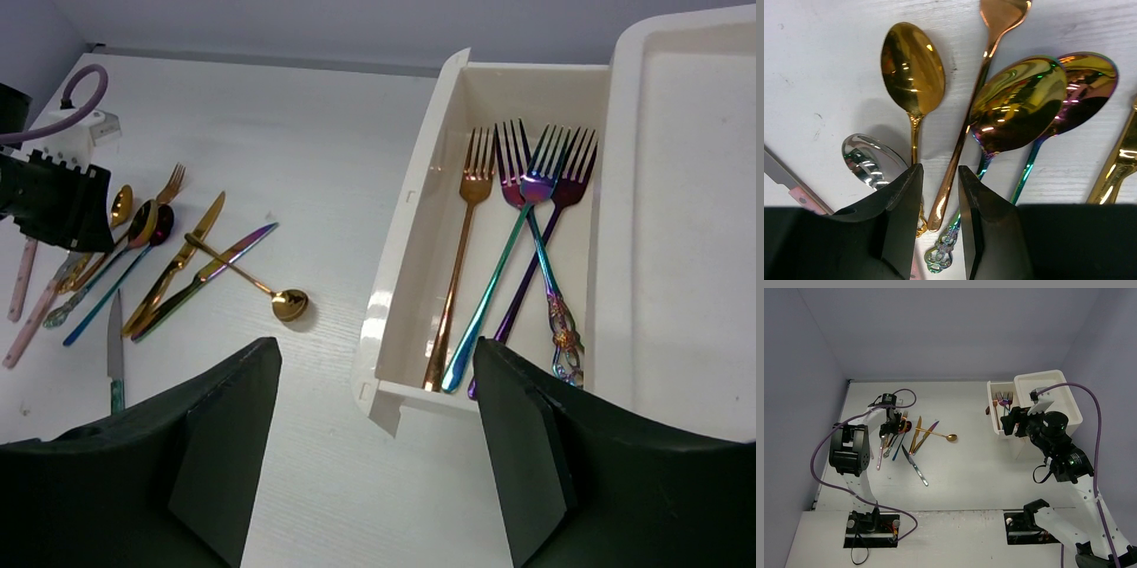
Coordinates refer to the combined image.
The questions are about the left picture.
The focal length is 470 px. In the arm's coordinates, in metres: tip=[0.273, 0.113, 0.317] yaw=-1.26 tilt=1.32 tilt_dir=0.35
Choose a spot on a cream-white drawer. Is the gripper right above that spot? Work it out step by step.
Cream-white drawer: pixel (407, 225)
Where the gripper would land: (435, 455)
Gap right in the image ≈ 0.004 m
Gap up in the image ≈ 0.109 m
Image right, in the arm's axes = (cos(yaw), sin(yaw)) = (cos(-1.26), sin(-1.26)) = (0.306, -0.952)
Image up, in the arm's axes = (-sin(yaw), cos(yaw)) = (0.952, 0.306)
Move = gap right × image right + gap up × image up = 0.004 × (0.306, -0.952) + 0.109 × (0.952, 0.306) = (0.105, 0.030) m
New position = tip + move = (0.273, 0.113) + (0.105, 0.030) = (0.378, 0.143) m
Distance to move = √(0.105² + 0.030²) = 0.109 m
Lined up (within 0.02 m)? 0.109 ≥ 0.02, so no
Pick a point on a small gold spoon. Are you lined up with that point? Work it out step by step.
Small gold spoon: pixel (288, 306)
Where the gripper would land: (435, 455)
Gap right in the image ≈ -0.148 m
Gap up in the image ≈ 0.153 m
Image right, in the arm's axes = (cos(yaw), sin(yaw)) = (cos(-1.26), sin(-1.26)) = (0.306, -0.952)
Image up, in the arm's axes = (-sin(yaw), cos(yaw)) = (0.952, 0.306)
Move = gap right × image right + gap up × image up = -0.148 × (0.306, -0.952) + 0.153 × (0.952, 0.306) = (0.100, 0.188) m
New position = tip + move = (0.273, 0.113) + (0.100, 0.188) = (0.373, 0.301) m
Distance to move = √(0.100² + 0.188²) = 0.213 m
Lined up (within 0.02 m)? 0.213 ≥ 0.02, so no
